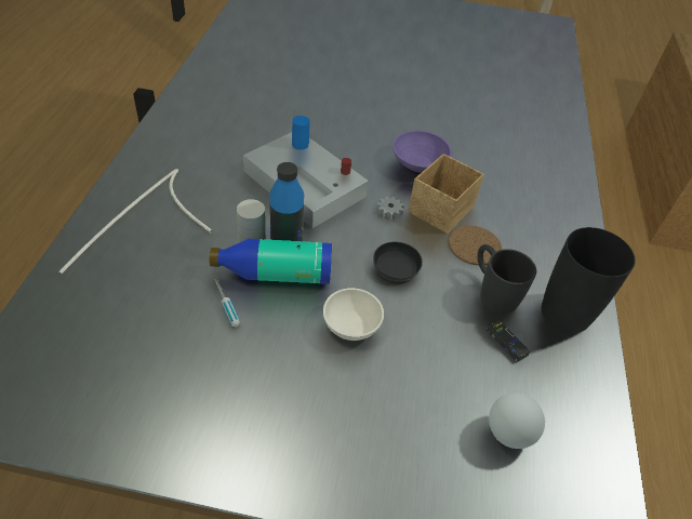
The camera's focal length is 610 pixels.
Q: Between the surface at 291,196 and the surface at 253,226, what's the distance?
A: Around 0.093 m
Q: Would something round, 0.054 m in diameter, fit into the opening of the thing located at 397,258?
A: Yes
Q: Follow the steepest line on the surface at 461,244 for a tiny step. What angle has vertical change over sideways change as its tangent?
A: Around 0 degrees
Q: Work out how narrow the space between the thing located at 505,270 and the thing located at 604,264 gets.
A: Around 0.023 m
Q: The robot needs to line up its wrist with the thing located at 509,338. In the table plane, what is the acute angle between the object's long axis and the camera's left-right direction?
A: Around 56 degrees
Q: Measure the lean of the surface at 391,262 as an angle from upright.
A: Around 90 degrees
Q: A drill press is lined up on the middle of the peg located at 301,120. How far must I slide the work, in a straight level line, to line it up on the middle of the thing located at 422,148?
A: Around 0.234 m
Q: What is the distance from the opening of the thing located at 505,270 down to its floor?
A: Around 0.076 m
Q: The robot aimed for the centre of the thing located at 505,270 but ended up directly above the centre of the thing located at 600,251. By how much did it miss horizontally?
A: Around 0.107 m
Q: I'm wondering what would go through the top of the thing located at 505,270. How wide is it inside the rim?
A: Around 0.067 m
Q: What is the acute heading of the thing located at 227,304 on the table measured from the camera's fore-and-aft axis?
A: Around 31 degrees
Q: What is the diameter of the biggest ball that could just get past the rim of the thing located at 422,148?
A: Around 0.107 m
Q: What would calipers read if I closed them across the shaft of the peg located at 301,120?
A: Around 0.032 m
